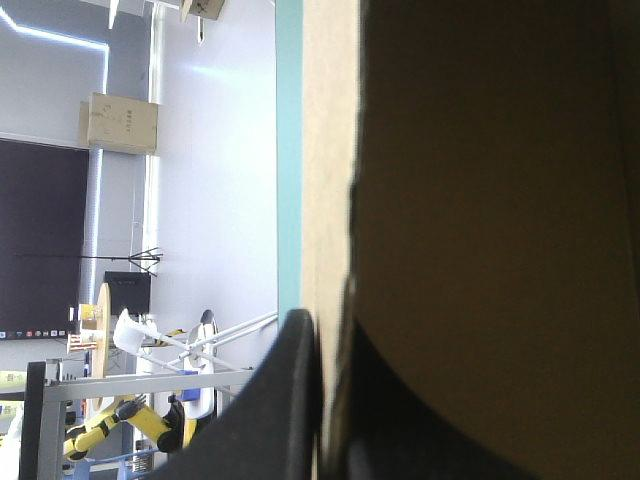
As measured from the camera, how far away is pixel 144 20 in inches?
184.30

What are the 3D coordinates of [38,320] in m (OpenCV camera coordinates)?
(-2.116, 0.805, 3.811)

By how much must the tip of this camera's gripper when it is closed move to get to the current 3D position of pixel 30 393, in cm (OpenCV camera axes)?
(-64.1, 36.8, 99.9)

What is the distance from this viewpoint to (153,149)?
430.1 centimetres

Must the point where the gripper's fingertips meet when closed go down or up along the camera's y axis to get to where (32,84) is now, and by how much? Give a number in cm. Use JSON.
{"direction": "up", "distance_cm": 110.4}

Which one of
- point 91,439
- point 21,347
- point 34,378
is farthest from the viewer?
point 21,347

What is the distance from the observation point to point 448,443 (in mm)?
65

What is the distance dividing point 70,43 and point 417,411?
496.1cm

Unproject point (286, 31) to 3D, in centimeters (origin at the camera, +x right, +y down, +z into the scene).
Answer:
(-3.2, -20.0, 54.1)

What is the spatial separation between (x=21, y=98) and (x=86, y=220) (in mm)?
1105

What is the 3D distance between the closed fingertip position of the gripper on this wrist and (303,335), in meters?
0.02

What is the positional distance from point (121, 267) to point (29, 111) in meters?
1.46

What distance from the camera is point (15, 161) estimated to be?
3.90m

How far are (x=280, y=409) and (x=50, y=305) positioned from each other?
14.320 ft

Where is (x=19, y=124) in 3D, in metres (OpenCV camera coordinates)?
(-2.372, -0.727, 4.000)

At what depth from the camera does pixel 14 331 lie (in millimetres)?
3726

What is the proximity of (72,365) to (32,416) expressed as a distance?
2.62 m

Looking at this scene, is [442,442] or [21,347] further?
[21,347]

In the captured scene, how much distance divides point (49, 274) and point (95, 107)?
4.548ft

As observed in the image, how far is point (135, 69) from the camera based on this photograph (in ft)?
14.97

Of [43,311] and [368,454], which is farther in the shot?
[43,311]

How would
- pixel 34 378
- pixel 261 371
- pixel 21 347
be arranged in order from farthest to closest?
pixel 21 347, pixel 34 378, pixel 261 371

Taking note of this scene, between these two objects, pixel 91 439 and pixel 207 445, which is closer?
pixel 207 445

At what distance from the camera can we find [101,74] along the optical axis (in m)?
4.39

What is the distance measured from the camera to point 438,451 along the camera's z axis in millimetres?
63

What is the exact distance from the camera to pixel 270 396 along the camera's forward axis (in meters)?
0.08

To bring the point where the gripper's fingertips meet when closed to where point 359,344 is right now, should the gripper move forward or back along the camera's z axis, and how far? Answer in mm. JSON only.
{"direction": "back", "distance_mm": 25}
